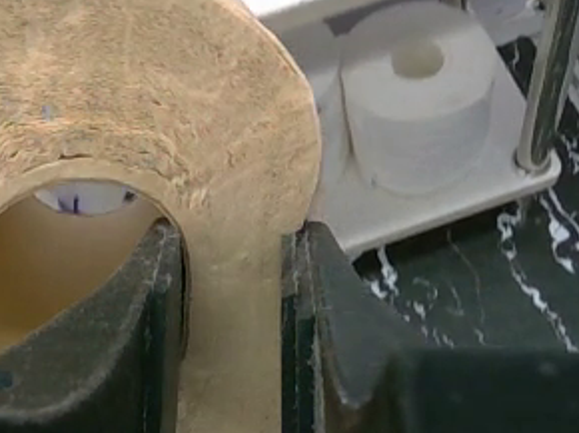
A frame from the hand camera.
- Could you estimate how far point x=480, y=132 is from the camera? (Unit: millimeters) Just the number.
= 575
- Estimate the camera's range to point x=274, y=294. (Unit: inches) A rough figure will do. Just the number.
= 6
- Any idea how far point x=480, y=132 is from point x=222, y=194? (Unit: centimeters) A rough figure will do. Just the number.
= 47
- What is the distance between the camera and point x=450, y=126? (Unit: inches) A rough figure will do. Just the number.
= 21
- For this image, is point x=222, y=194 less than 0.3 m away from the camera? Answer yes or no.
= Yes.
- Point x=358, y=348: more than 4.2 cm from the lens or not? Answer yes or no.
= Yes.
